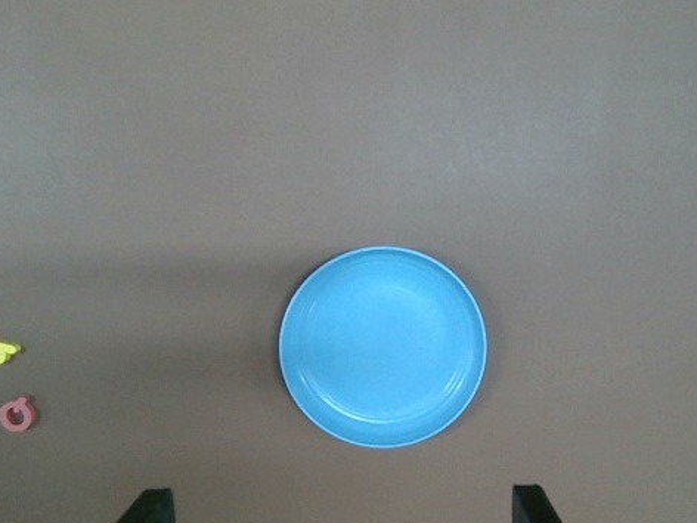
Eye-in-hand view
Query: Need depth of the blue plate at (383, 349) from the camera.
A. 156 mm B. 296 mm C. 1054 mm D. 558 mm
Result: D
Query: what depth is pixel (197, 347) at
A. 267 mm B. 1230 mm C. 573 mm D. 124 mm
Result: C
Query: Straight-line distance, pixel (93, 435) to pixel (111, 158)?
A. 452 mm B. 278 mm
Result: B
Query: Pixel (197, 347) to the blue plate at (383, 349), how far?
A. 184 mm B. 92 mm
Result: A
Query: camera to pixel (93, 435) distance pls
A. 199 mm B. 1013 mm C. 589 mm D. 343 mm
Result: C
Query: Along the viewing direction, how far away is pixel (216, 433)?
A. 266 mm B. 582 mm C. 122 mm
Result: B
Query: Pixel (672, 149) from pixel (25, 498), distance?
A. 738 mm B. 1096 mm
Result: A
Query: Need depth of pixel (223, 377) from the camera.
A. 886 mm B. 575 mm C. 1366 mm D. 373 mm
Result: B
